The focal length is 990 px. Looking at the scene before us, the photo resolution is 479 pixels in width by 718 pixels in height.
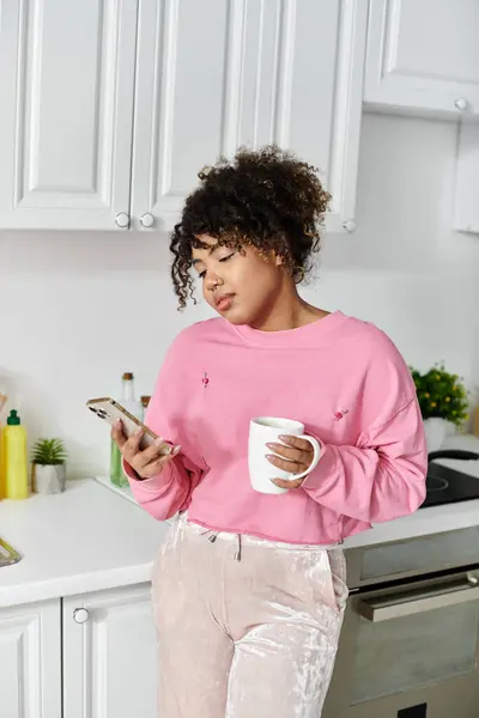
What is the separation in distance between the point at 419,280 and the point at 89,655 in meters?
1.54

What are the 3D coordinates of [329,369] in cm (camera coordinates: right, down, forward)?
(14, 2, 155)

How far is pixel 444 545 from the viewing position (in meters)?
2.28

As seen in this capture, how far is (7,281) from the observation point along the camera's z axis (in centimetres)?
225

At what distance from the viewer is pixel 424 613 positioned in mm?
2281

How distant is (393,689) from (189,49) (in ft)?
4.86

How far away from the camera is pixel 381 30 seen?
7.42 feet

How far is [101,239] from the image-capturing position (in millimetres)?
2342

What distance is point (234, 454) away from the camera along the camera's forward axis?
5.22 ft

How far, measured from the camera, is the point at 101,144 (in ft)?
6.41

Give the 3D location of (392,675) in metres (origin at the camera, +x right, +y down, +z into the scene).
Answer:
(0.35, 0.72, 2.25)

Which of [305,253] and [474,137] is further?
[474,137]

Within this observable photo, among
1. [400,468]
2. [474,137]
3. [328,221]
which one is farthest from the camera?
[474,137]

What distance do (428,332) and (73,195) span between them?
1361mm

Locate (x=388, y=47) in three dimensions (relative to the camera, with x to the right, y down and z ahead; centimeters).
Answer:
(35, -72, 229)

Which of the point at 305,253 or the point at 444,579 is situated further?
the point at 444,579

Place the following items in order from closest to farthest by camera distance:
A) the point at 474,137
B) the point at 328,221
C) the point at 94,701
the point at 94,701
the point at 328,221
the point at 474,137

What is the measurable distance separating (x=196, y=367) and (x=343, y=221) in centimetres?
79

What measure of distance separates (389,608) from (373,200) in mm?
1158

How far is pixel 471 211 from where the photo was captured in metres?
2.86

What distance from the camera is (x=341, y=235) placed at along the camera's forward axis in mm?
2703

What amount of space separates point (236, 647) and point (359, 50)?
1.36 meters
